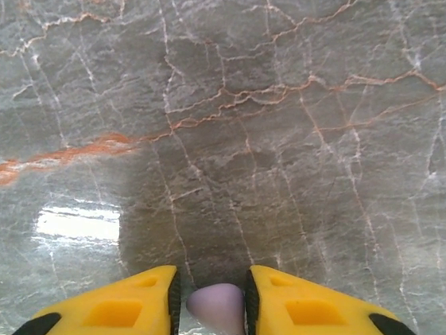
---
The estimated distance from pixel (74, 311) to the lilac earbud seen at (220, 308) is 1.6 inches.
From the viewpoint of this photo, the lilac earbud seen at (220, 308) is 3.5 inches away.
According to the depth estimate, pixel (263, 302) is 2.8 inches from the camera.
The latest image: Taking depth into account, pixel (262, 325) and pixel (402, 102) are 2.6 inches apart.
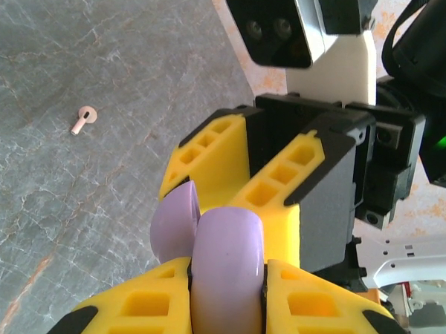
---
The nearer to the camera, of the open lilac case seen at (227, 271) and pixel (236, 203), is the open lilac case seen at (227, 271).
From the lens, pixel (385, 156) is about 5.2 inches away.
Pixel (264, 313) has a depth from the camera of 2.9 inches.
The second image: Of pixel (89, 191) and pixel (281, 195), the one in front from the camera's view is pixel (281, 195).
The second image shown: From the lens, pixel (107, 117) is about 11.9 inches away.
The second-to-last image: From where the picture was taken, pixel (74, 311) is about 2.5 inches away.
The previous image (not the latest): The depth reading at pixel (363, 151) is 3.3 inches.
